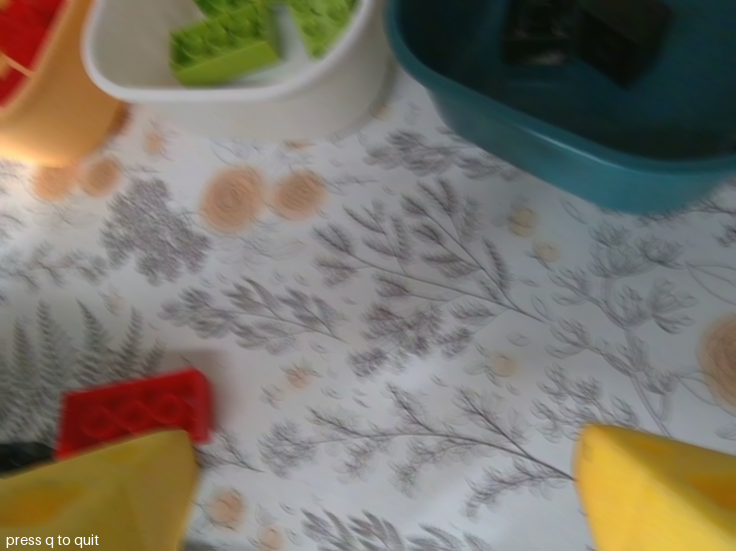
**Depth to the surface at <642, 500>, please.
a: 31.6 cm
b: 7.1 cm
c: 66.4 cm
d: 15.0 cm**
b

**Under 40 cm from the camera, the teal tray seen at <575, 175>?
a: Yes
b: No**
a

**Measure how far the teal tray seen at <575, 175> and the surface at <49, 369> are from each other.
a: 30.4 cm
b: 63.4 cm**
a

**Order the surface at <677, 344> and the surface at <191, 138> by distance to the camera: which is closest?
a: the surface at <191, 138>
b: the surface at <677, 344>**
b

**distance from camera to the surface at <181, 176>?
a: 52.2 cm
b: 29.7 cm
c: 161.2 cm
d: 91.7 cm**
b

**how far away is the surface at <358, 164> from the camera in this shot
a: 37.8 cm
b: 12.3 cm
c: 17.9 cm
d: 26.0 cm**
d

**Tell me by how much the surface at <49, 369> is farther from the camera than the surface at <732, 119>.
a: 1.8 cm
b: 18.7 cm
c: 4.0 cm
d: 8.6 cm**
d

